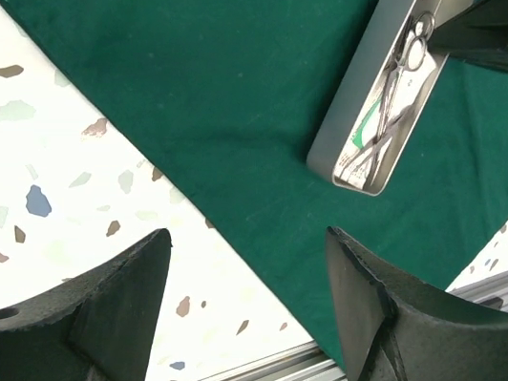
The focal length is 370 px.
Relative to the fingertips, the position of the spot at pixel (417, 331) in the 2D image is lower.
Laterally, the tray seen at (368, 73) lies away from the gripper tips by 9 cm right.
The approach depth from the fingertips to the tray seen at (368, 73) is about 16 cm.
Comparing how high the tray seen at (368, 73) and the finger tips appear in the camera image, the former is higher.
